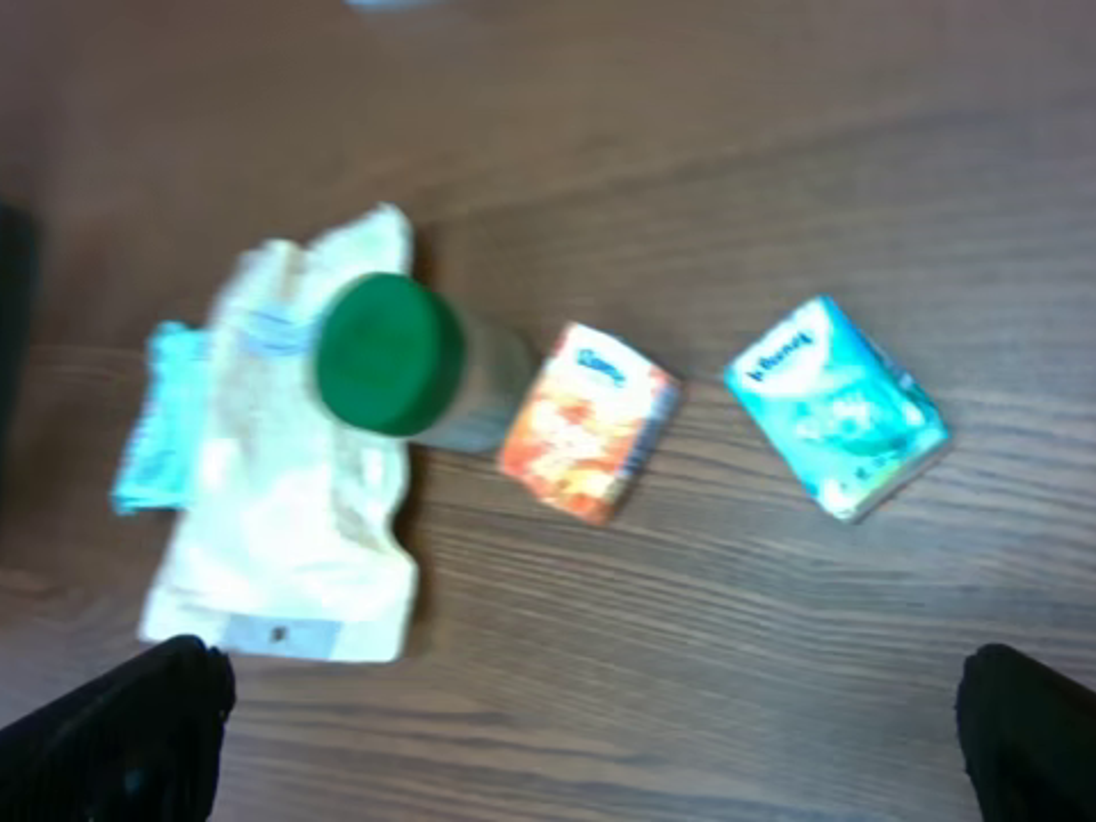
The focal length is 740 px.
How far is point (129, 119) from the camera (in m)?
0.56
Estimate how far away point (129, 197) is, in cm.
53.9
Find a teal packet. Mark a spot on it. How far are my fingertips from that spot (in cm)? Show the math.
Where the fingertips would meet: pixel (605, 679), depth ~ 9.5 cm
Teal packet: pixel (839, 407), depth ~ 27.3 cm
Ahead = object depth - fingertip depth = 27.3 - 9.5 = 17.8 cm
Right of the fingertips ~ 8.6 cm
Down from the fingertips ~ -3.5 cm
Distance = sqrt(ahead**2 + right**2 + down**2) = sqrt(17.8**2 + 8.6**2 + (-3.5)**2) = 20.1 cm
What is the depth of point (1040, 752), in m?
0.08
